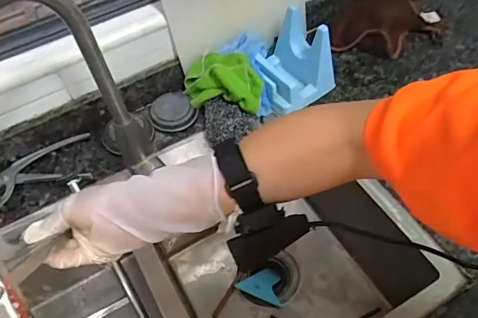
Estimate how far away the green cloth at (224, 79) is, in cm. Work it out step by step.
Edges: (184, 83), (263, 83)
Real size ≈ 13.2 cm
Apparent size = 263 − 184 = 79 px
Focal length ≈ 410 px
Distance from the camera = focal length × real size ÷ apparent size = 410 × 13.2 ÷ 79 = 68.5 cm
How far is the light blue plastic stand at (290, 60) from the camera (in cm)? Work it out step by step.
Edges: (292, 5), (292, 112)
Real size ≈ 17.9 cm
Apparent size = 112 − 5 = 107 px
Distance from the camera = focal length × real size ÷ apparent size = 410 × 17.9 ÷ 107 = 68.6 cm
